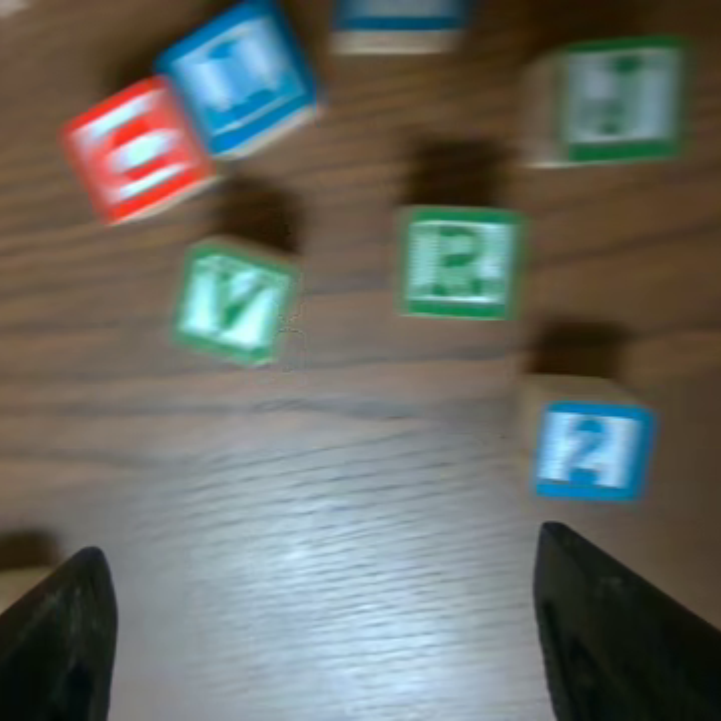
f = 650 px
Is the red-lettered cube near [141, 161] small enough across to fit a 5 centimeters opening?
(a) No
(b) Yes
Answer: b
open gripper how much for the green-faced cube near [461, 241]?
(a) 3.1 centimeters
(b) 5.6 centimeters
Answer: a
